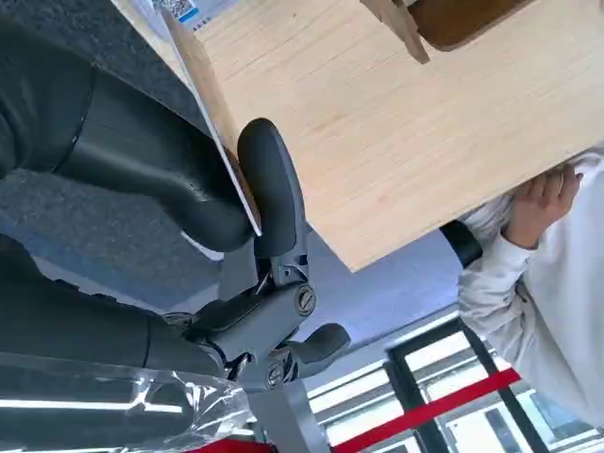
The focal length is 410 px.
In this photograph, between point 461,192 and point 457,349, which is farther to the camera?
point 457,349

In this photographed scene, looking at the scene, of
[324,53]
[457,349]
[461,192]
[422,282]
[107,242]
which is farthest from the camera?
[457,349]

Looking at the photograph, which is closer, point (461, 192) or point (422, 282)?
point (461, 192)

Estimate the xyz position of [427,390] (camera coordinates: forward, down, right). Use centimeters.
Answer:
(335.2, 133.1, 101.0)

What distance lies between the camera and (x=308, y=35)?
1.036 ft

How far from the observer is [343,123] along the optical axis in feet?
1.31

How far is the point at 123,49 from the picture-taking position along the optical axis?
0.99 m

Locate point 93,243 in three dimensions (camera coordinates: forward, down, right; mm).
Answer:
(1462, 65, -770)

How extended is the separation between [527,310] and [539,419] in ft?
8.01

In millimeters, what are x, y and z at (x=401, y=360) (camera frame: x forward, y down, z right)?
(3497, 1142, 839)

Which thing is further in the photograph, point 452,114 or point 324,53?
point 452,114

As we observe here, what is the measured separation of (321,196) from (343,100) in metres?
0.13

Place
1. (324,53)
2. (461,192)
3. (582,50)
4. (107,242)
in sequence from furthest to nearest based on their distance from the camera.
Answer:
(107,242)
(461,192)
(582,50)
(324,53)

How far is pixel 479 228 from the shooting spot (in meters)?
0.92

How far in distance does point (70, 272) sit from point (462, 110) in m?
1.57

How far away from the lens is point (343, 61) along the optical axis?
1.132 ft

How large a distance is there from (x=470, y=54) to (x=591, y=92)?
8.15 inches

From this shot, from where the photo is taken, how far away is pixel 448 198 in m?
0.57

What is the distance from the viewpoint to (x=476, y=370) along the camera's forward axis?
327.3cm

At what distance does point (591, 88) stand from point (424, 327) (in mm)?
3027

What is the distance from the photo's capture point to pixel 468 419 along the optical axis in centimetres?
296.0

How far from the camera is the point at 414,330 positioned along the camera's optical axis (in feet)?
10.74

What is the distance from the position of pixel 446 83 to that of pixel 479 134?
108 mm
